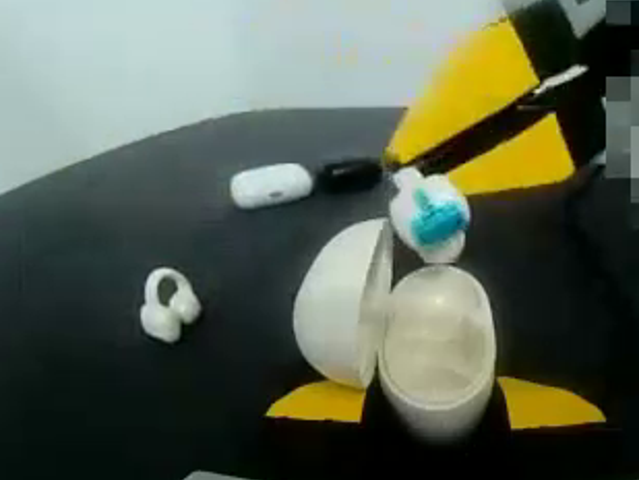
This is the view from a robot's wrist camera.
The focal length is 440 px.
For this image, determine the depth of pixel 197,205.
328 millimeters

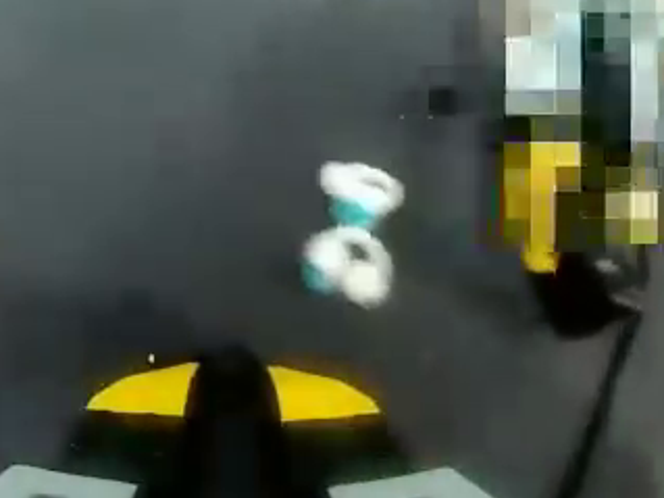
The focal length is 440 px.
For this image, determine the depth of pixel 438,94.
207 millimeters

